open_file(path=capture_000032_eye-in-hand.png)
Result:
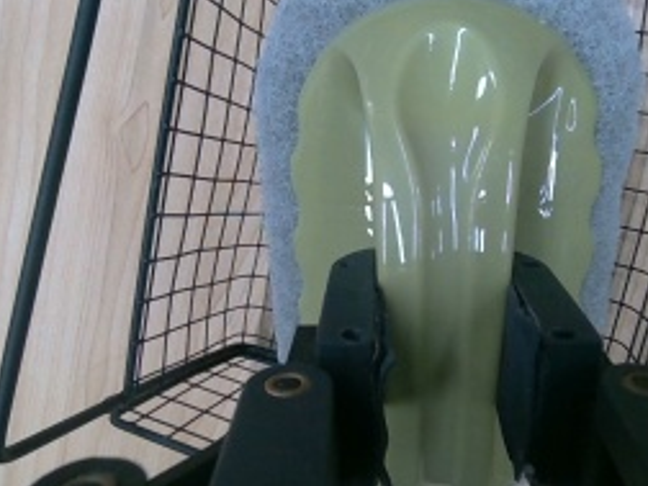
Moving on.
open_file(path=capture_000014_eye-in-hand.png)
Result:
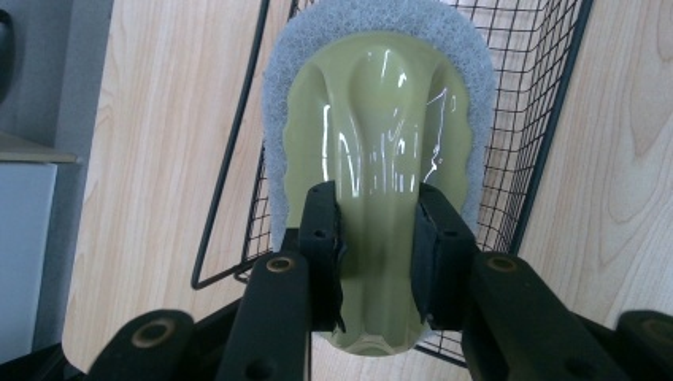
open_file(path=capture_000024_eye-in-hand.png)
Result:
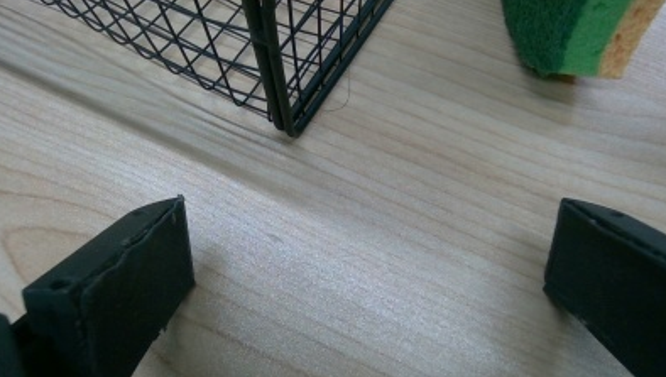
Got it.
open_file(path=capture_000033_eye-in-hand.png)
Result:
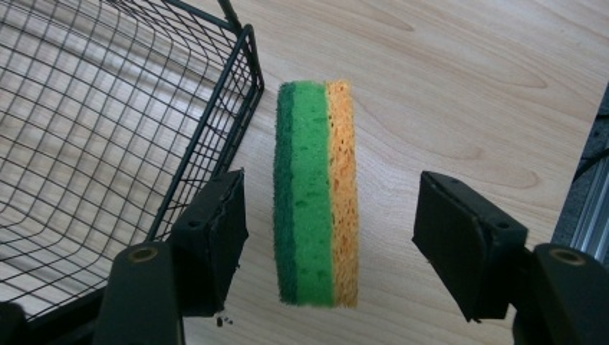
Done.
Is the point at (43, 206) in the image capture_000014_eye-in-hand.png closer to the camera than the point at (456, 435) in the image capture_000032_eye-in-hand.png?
No

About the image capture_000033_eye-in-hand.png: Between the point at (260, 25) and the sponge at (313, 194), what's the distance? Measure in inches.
6.0

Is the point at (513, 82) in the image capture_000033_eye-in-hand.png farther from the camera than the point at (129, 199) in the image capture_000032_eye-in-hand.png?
No

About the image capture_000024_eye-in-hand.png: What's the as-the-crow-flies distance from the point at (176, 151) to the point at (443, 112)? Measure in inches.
3.4

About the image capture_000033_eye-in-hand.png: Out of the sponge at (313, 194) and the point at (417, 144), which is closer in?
sponge at (313, 194)

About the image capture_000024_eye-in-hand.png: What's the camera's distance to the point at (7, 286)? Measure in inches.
3.8

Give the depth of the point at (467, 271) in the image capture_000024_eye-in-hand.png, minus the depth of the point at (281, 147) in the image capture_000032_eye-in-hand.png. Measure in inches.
-1.4

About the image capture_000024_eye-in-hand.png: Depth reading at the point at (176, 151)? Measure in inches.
4.5

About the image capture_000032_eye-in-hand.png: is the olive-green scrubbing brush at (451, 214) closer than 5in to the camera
Yes

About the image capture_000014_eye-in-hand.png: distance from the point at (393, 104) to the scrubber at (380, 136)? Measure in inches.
0.3

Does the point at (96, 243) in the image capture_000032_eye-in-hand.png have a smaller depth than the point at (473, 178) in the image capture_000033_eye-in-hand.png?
No

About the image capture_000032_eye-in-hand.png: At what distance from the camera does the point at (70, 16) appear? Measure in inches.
10.8

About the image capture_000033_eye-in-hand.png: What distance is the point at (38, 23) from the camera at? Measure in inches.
7.7

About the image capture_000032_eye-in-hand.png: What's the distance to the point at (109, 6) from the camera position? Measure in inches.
10.4

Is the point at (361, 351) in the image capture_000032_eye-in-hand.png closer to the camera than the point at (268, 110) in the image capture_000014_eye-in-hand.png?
Yes

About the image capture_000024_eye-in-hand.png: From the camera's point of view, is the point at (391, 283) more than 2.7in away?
Yes

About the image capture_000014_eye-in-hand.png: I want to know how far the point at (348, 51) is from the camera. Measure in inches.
3.6

